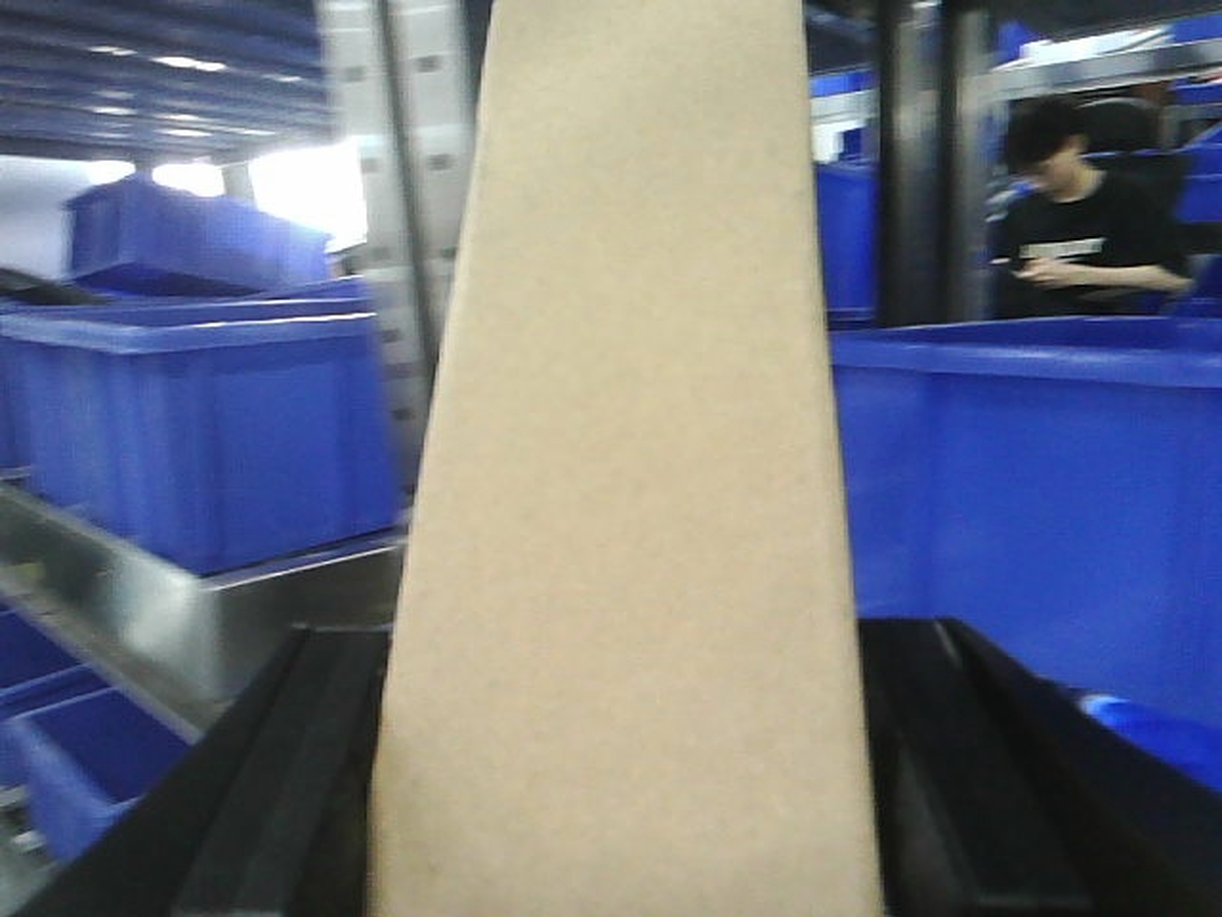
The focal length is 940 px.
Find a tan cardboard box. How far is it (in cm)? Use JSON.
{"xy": [631, 480], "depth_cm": 9.2}
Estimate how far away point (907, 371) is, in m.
0.527
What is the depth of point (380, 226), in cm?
61.9
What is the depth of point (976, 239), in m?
1.101
